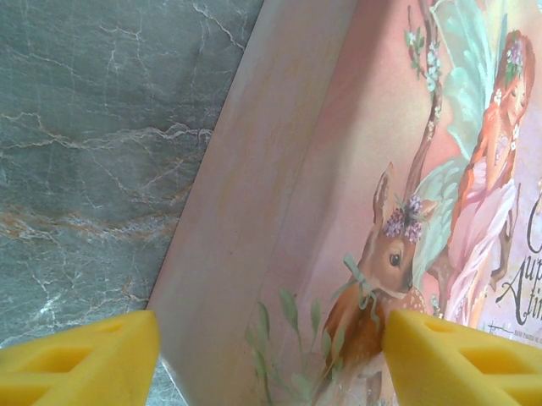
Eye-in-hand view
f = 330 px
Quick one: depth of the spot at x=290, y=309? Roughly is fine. about 3 inches
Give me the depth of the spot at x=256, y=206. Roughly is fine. about 4 inches
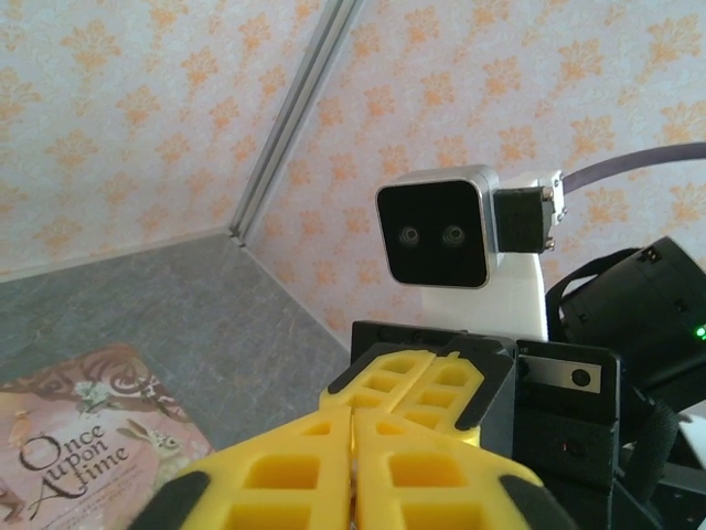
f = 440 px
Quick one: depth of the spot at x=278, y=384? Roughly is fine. about 24 inches
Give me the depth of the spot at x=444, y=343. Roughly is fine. about 7 inches
